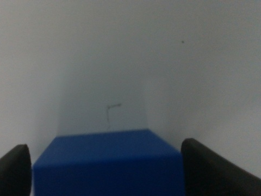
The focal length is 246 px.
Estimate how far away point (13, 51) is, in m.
0.145
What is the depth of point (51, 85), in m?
0.145
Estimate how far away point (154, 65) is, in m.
0.146
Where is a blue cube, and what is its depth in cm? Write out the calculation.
Pixel: (107, 163)
Endpoints: (36, 162), (182, 162)
Size in the image = 182 - 36 = 146 px
True size ~ 6.3 cm
Distance from the camera = focal length * true size / size in the image = 246 * 6.3 / 146 = 10.6 cm
